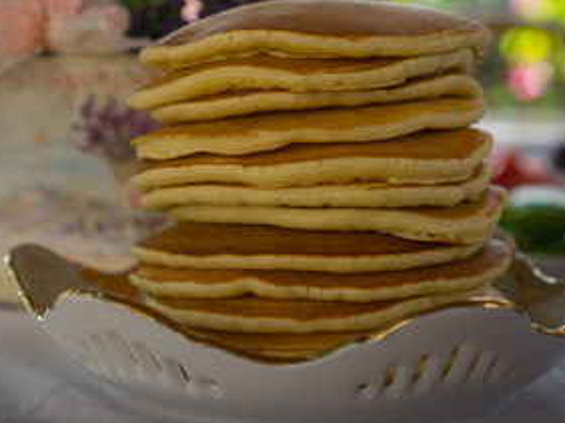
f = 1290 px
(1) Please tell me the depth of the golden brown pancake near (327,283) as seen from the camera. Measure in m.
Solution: 0.39 m
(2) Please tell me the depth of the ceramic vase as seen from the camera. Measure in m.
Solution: 0.57 m
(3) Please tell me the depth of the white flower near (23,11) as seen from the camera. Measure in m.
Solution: 0.53 m
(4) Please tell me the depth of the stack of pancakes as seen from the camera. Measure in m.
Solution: 0.39 m
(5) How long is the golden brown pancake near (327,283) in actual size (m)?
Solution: 0.11 m
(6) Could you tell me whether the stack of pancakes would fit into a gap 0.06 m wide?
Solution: no
